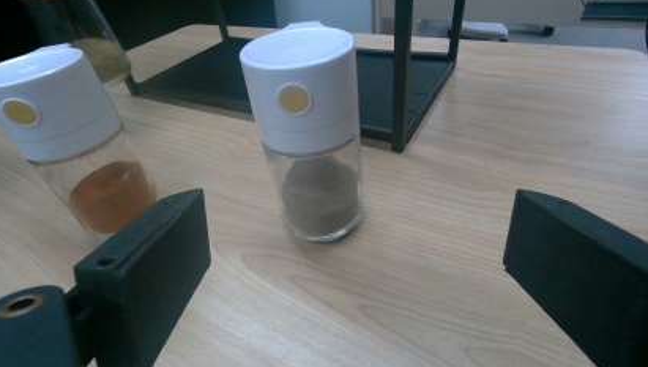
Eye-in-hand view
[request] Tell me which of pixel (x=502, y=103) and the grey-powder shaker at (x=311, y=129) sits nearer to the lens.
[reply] grey-powder shaker at (x=311, y=129)
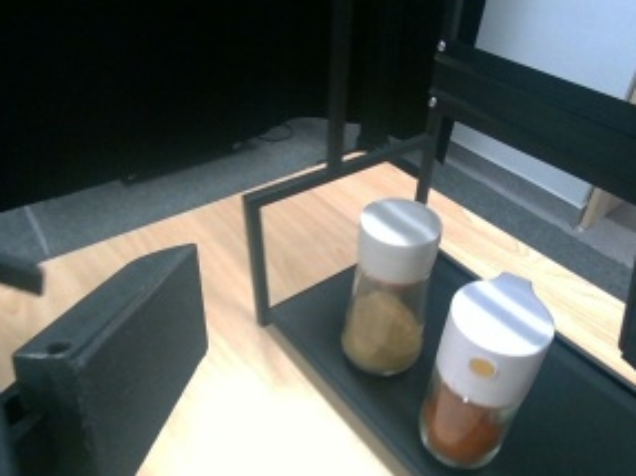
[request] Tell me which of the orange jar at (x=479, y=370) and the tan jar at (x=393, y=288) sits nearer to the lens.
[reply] orange jar
